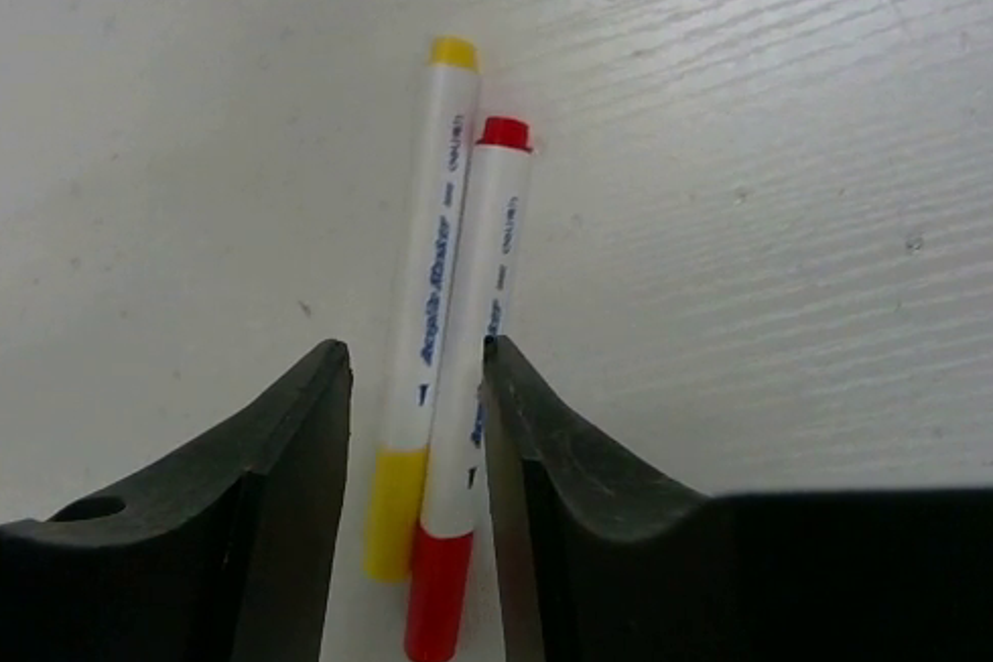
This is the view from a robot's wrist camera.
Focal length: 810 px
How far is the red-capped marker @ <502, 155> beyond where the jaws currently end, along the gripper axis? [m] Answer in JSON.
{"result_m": 0.049}
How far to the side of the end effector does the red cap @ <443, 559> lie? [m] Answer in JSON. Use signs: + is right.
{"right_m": 0.005}
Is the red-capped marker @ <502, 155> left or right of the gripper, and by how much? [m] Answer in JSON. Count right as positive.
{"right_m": 0.018}
